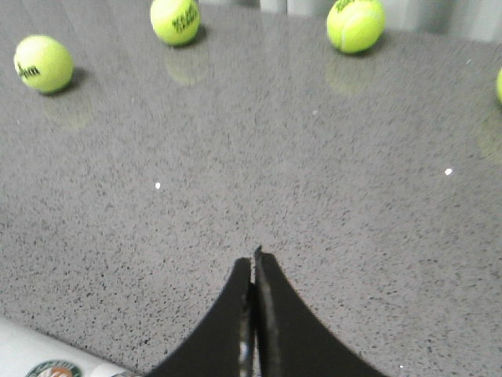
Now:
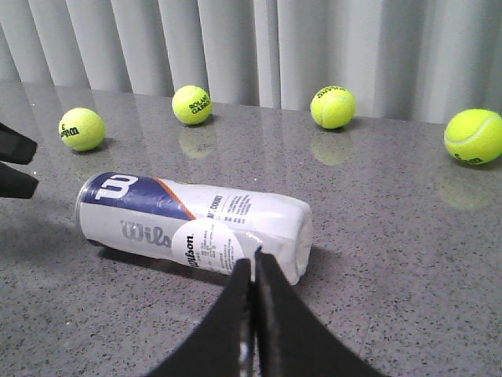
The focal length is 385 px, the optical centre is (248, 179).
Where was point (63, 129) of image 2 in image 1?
[20, 69]
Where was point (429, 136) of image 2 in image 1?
[474, 64]
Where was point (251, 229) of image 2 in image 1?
hidden
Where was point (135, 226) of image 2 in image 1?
moved
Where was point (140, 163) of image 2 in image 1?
[120, 112]
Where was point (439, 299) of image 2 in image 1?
[479, 339]
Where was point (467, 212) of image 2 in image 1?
out of view
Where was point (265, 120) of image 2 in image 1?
[268, 35]
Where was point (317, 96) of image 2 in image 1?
[336, 9]
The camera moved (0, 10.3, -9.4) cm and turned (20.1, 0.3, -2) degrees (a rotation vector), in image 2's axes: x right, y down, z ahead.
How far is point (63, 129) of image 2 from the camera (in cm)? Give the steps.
In image 1: (20, 69)
Lens distortion: small
Without the rotation = (20, 69) rotated by (-20.1, -0.3, 2) degrees = (28, 199)
Shift in y = 199 - 129 = 70 px
Pixels from centre = 199 - 179 = 20 px
Depth = (focal length * move down - pixels from centre * move ahead) / shift = (385 * 10.3 - 20 * (-9.4)) / 70 = (3965.5 - (-188)) / 70 = 4153.5 / 70 = 59.3 cm
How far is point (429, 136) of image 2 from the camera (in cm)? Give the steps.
In image 1: (474, 64)
Lens distortion: small
Without the rotation = (474, 64) rotated by (-20.1, -0.3, 2) degrees = (464, 210)
Shift in y = 210 - 136 = 74 px
Pixels from centre = 210 - 179 = 31 px
Depth = (focal length * move down - pixels from centre * move ahead) / shift = (385 * 10.3 - 31 * (-9.4)) / 74 = (3965.5 - (-291.4)) / 74 = 4256.9 / 74 = 57.5 cm
